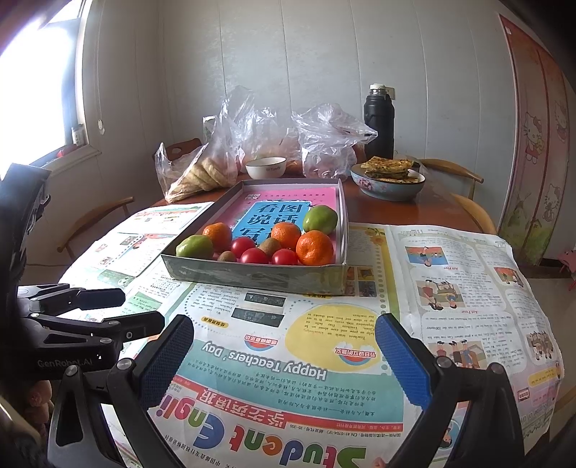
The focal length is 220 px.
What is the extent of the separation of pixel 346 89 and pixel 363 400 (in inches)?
50.86

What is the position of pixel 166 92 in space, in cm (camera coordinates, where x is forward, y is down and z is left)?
(107.7, -111.0, 82.6)

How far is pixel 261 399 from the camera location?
0.139 m

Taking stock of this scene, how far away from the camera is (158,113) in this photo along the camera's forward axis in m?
1.092

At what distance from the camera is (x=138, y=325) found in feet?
0.397

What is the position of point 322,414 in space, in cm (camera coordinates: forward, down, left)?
(12.5, 11.6, -2.6)

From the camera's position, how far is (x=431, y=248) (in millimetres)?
274

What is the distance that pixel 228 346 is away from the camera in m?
0.182

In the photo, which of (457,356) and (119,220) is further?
(119,220)

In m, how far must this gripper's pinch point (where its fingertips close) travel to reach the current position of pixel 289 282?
0.094

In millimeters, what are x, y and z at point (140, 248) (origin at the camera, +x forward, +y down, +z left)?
(348, -6, 268)

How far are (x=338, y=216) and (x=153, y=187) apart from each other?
4.231 feet

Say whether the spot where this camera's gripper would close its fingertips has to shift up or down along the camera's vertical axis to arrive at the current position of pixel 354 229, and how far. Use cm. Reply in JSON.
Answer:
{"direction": "up", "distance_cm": 7.2}

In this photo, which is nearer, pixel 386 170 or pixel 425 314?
pixel 425 314

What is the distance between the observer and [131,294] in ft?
0.802

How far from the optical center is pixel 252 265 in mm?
217

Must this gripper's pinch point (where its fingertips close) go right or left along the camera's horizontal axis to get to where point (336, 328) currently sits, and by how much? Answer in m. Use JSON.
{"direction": "right", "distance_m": 0.046}

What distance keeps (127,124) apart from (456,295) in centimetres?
153.5

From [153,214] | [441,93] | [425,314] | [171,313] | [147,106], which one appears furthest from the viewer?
[147,106]

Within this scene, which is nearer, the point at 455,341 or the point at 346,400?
the point at 346,400

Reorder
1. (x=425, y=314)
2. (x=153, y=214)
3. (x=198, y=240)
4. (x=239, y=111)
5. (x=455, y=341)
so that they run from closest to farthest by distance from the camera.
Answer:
(x=455, y=341) → (x=425, y=314) → (x=198, y=240) → (x=153, y=214) → (x=239, y=111)

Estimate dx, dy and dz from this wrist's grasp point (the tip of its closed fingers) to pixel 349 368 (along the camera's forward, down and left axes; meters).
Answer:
(0.026, 0.057, -0.050)

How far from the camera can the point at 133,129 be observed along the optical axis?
94.0 centimetres

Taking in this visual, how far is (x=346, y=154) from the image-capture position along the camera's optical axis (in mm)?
501

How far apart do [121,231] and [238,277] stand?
41.1 centimetres

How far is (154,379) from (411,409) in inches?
6.60

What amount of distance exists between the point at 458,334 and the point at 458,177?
130.4 cm
